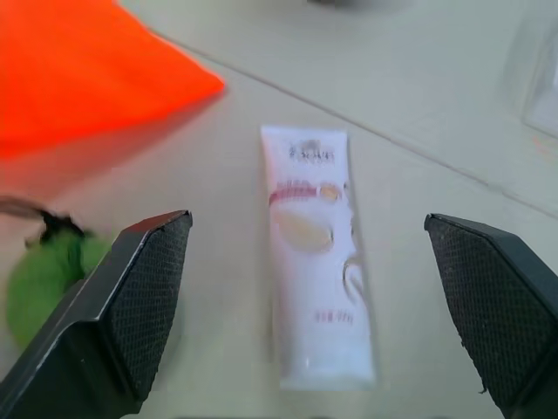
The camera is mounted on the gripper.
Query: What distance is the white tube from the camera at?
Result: Roughly 7.1 in.
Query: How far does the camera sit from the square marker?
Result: I don't see any square marker in this image.
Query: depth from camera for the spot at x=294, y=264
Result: I'd estimate 6.9 in.
